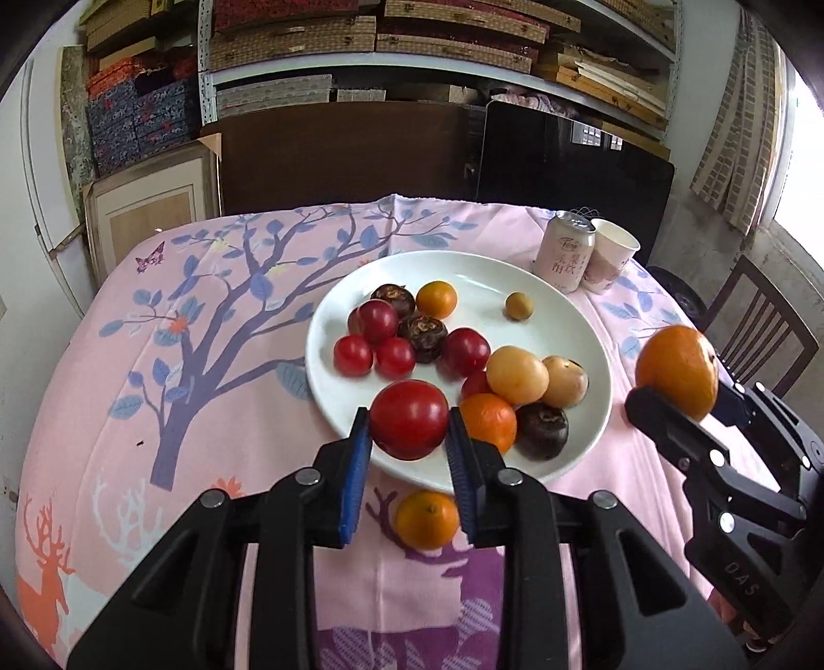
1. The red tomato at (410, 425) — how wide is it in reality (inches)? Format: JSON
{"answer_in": 1.1}
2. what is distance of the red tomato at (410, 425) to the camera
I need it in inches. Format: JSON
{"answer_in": 4.2}
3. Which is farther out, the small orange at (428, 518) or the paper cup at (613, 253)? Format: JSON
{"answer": "paper cup"}
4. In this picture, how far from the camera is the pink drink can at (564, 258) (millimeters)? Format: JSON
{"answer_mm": 332}
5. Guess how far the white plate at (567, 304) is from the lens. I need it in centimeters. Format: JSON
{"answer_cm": 29.5}
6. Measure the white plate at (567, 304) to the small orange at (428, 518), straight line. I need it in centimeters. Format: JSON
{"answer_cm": 24.8}
